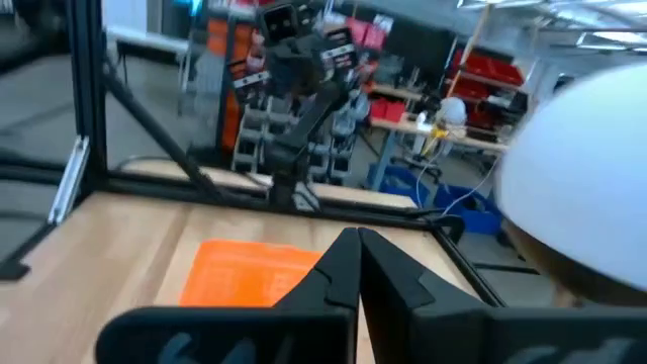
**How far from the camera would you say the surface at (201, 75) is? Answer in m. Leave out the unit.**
2.436

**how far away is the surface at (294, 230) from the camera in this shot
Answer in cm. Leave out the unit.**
63.6

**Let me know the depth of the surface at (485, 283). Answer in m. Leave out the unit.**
0.591

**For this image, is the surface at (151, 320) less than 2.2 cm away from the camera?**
no

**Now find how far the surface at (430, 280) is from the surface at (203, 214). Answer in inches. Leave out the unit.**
23.6

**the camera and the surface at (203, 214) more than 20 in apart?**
yes

